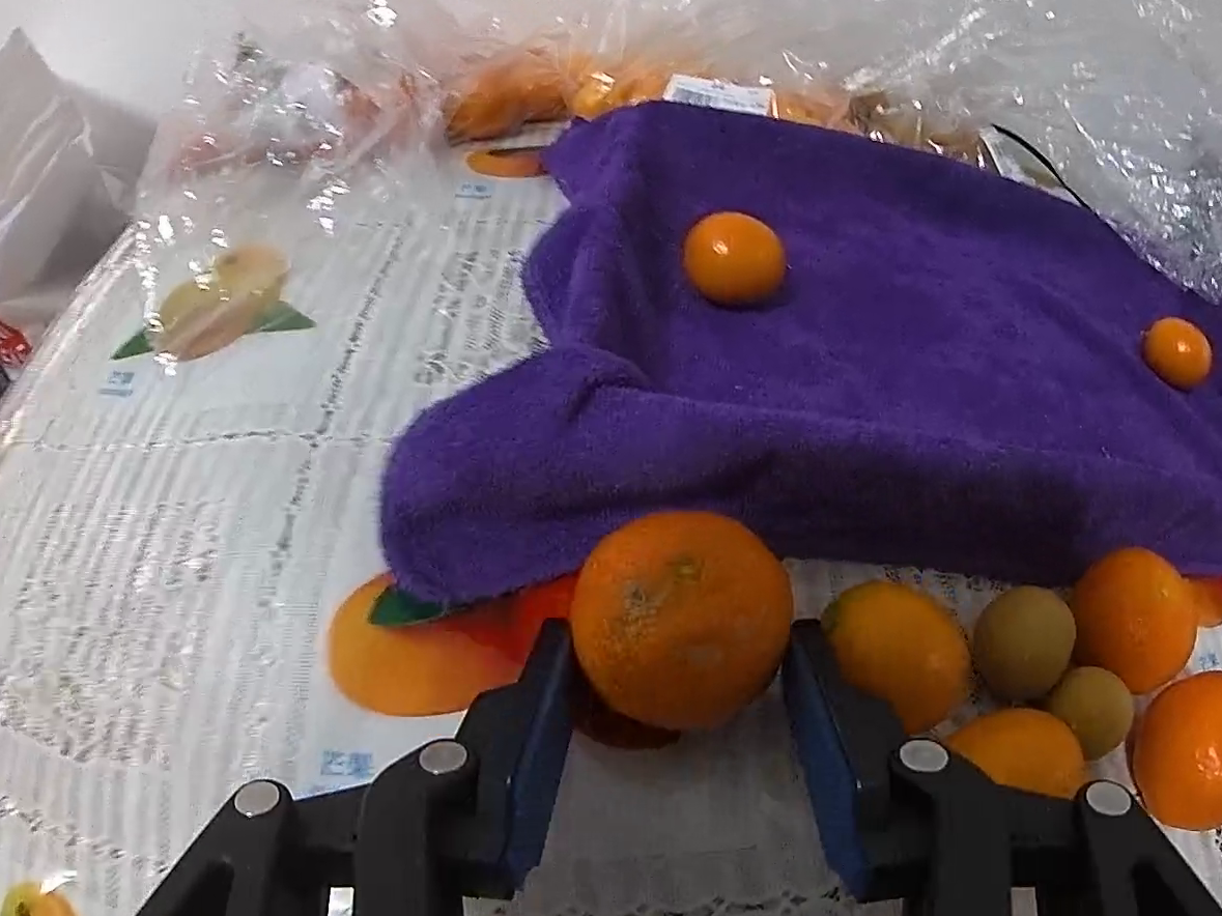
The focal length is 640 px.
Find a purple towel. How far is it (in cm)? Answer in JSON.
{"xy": [946, 394], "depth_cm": 19.9}
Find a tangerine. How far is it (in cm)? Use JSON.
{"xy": [681, 608], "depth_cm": 10.2}
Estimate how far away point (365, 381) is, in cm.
17.4
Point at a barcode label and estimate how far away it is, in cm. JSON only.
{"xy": [687, 89], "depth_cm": 29.9}
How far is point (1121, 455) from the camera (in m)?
0.195
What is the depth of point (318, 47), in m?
0.214
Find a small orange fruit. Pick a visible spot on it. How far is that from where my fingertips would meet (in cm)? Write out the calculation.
Where the fingertips would meet: pixel (678, 640), depth ≈ 13.1 cm
Small orange fruit: pixel (733, 258), depth ≈ 19.4 cm
Ahead = object depth - fingertip depth = 19.4 - 13.1 = 6.3 cm
Right of the fingertips ≈ 1.7 cm
Down from the fingertips ≈ -10.3 cm
Straight-line distance = sqrt(ahead^2 + right^2 + down^2) = sqrt(6.3^2 + 1.7^2 + (-10.3)^2) = 12.2 cm
